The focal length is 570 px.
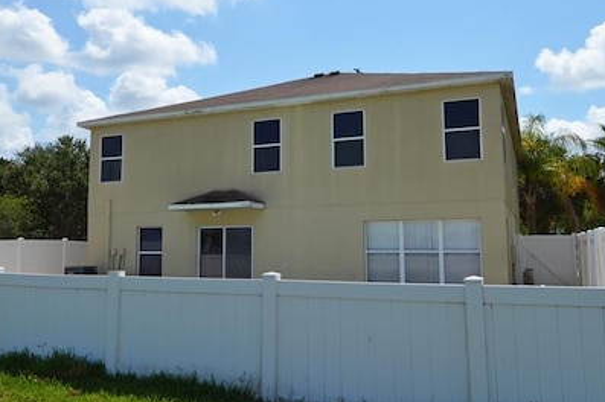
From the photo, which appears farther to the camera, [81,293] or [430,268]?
[430,268]

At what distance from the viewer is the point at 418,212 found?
42.2 ft

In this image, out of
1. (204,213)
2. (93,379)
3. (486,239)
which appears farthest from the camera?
(204,213)

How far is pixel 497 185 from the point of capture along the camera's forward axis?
40.7ft

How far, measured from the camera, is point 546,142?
24.4 metres

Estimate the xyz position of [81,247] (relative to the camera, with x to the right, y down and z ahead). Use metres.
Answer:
(-6.81, 1.43, 17.28)

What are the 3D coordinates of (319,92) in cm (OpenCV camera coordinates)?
(41, -271, 1414)

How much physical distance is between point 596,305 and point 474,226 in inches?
316

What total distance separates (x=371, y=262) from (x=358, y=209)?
1261 millimetres

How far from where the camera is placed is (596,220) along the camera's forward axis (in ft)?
132

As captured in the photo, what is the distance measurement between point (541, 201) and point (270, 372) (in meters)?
24.5

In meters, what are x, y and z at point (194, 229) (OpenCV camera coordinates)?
(-2.83, 0.73, 14.75)

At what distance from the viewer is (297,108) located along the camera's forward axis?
14112 millimetres

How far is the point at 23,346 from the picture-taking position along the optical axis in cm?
688

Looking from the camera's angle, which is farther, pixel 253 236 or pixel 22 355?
pixel 253 236

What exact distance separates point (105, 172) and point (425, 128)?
9024 mm

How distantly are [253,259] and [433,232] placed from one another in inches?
174

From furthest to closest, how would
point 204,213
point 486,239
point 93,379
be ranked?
1. point 204,213
2. point 486,239
3. point 93,379

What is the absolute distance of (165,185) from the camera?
15.3 m

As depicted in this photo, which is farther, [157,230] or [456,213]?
[157,230]

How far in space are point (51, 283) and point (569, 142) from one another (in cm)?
2426

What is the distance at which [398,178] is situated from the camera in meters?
13.1

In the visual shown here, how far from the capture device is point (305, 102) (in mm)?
13992
